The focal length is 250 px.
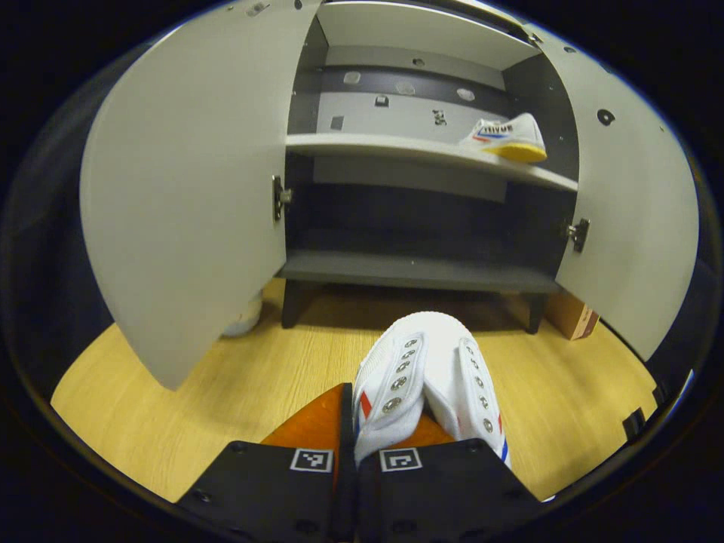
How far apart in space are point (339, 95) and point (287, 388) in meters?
0.677

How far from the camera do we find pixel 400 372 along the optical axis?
0.115 meters

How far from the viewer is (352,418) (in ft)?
0.308

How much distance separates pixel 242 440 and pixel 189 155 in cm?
29.7

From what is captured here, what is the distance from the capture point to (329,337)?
35.9cm

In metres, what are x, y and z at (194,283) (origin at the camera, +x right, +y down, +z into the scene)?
(-0.129, 0.010, 0.154)

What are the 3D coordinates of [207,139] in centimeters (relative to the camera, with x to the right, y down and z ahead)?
(-11.3, -11.3, 12.6)

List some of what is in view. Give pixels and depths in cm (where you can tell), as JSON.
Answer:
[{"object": "pale shelf", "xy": [387, 147], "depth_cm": 27.4}, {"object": "wooden floor", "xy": [236, 392], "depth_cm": 23.3}, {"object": "shoe cabinet", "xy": [417, 219], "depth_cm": 57.0}, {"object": "brown box", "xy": [572, 317]}, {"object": "white shoe", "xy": [428, 377], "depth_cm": 10.7}]

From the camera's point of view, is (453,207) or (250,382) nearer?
(250,382)

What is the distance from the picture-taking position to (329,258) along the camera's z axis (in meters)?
0.348

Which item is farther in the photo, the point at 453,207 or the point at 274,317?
the point at 453,207

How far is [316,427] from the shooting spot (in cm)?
8.2

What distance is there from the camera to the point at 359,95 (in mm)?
435

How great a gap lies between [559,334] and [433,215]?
434 mm

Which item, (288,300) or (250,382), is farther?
(288,300)

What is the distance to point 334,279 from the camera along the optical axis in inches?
12.56

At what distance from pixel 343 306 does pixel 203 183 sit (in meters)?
0.349

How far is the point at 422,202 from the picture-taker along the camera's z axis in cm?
54.5
